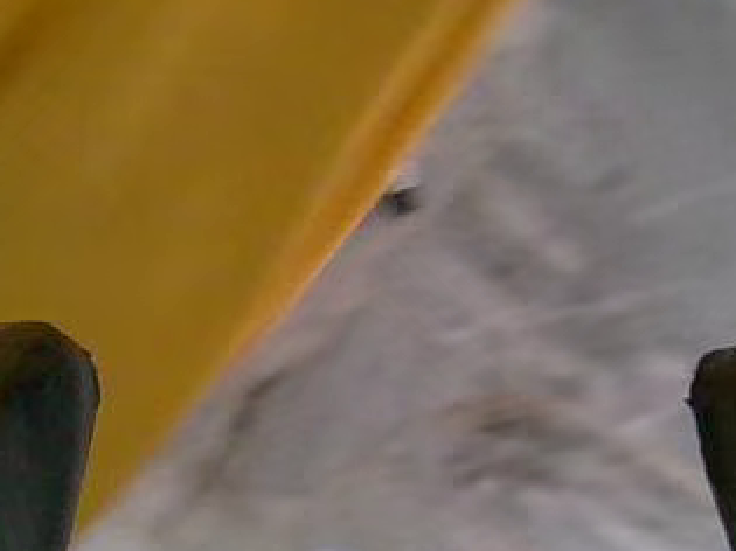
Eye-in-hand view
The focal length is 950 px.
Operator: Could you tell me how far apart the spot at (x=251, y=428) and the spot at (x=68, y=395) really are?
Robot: 83.3 cm
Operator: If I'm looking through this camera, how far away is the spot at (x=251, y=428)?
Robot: 91.1 cm
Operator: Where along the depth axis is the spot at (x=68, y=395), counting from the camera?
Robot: 9.3 cm
